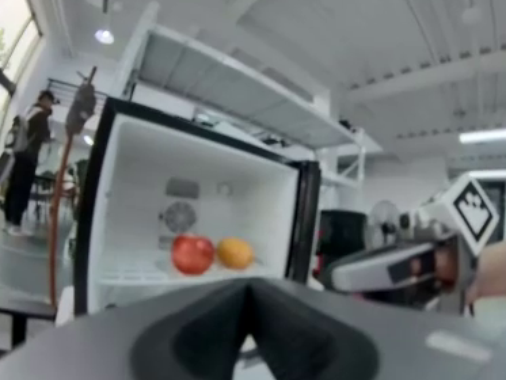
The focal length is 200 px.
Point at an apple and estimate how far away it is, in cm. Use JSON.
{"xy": [191, 253], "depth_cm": 32.4}
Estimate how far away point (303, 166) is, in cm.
45.9
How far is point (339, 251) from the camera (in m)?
0.63
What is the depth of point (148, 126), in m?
0.28
